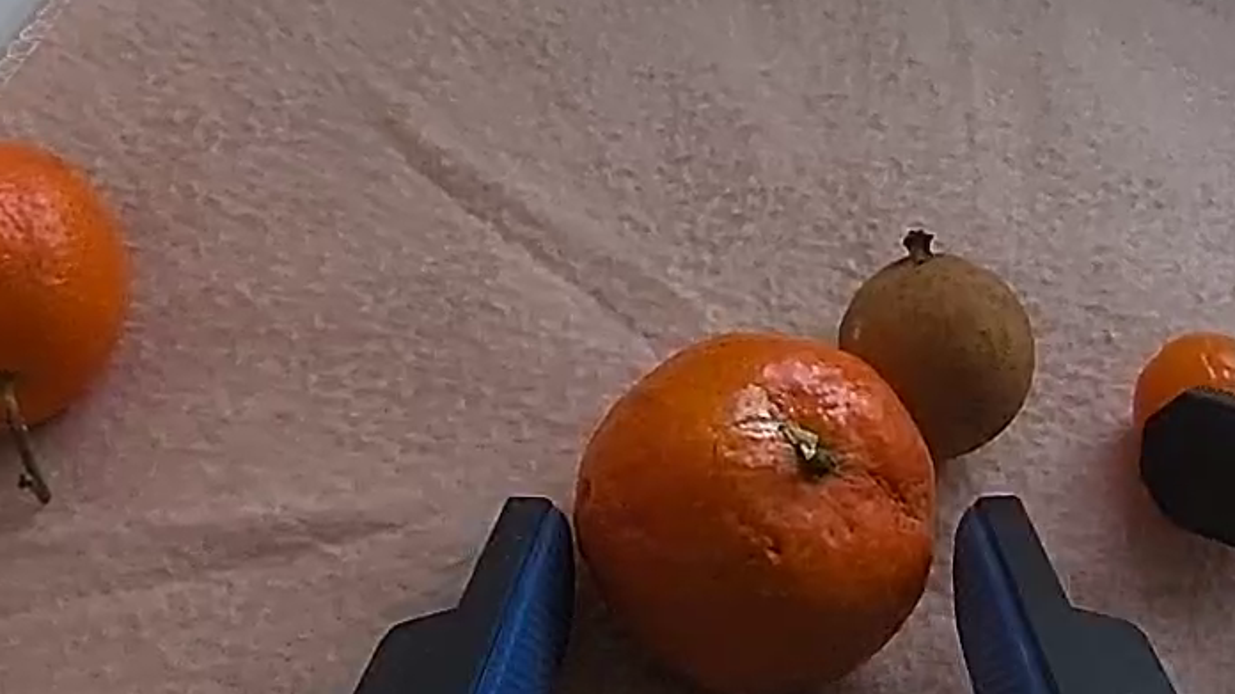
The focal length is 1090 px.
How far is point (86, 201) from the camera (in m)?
0.12
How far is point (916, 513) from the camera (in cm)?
11.4
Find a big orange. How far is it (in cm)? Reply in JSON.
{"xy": [751, 519], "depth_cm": 10.4}
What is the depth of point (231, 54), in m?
0.16
